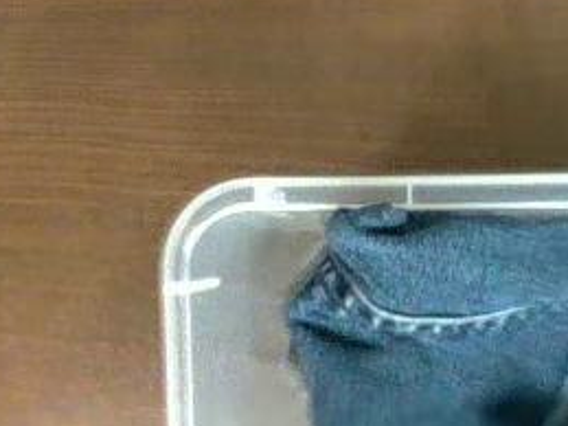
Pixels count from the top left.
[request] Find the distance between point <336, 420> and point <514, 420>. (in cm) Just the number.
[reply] 6.1
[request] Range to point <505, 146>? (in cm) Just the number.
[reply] 32.4
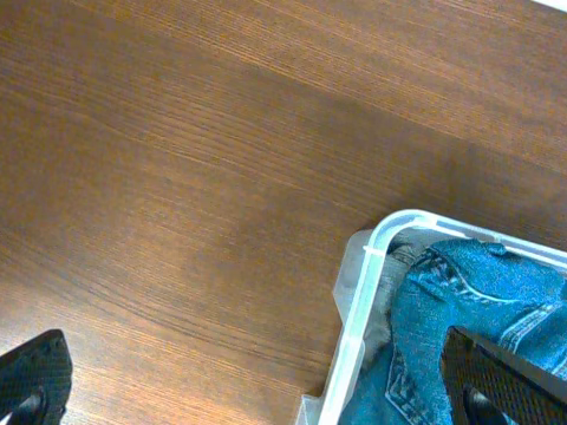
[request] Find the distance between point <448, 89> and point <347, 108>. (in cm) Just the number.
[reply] 10.0
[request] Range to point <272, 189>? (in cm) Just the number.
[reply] 37.3
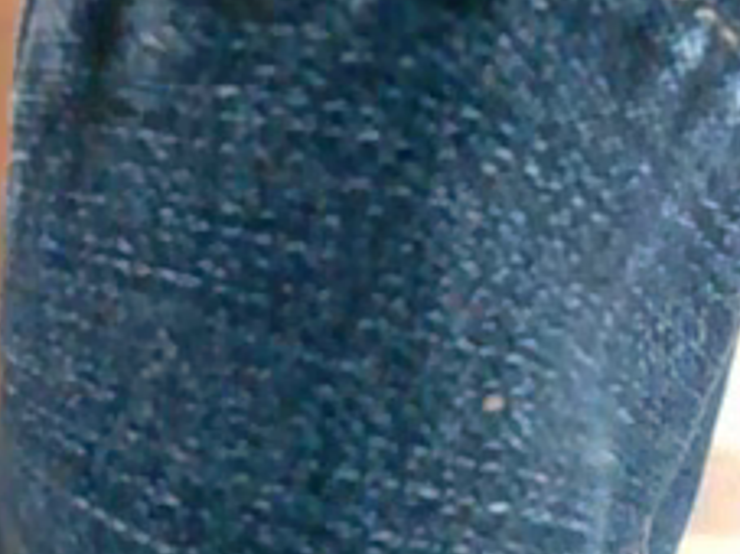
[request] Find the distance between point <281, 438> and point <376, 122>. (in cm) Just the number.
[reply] 2.0
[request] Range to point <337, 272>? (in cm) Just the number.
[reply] 6.4
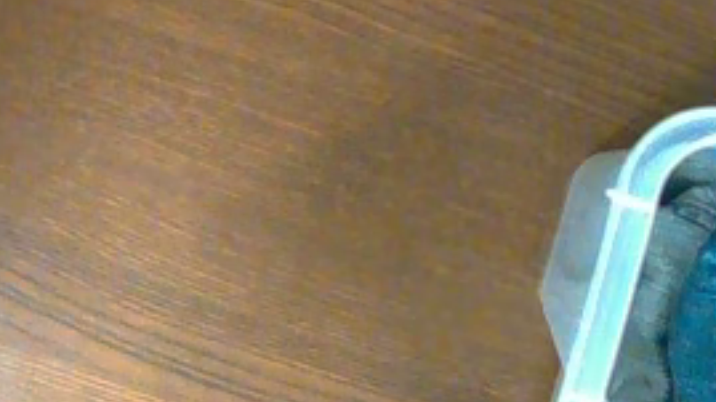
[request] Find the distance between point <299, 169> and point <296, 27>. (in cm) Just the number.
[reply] 6.1
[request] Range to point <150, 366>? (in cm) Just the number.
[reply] 38.8
